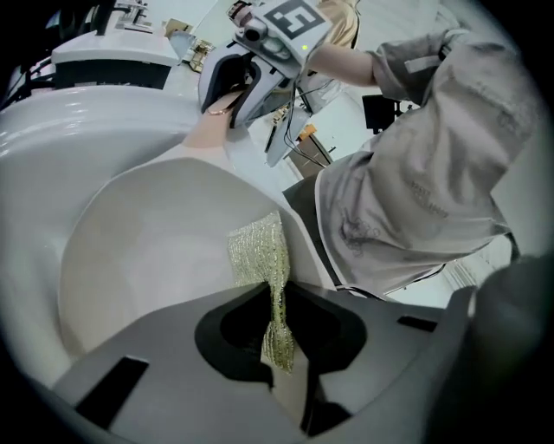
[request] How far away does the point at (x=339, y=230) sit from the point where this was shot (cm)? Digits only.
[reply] 27.2
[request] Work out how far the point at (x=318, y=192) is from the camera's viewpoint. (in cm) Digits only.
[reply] 32.0
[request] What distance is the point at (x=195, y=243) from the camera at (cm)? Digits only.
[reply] 16.1
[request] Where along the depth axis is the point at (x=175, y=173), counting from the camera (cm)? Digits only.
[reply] 11.3
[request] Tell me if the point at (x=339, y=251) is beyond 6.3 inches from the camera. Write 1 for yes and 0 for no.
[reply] 1
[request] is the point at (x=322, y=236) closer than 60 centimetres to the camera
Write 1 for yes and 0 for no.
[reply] 1
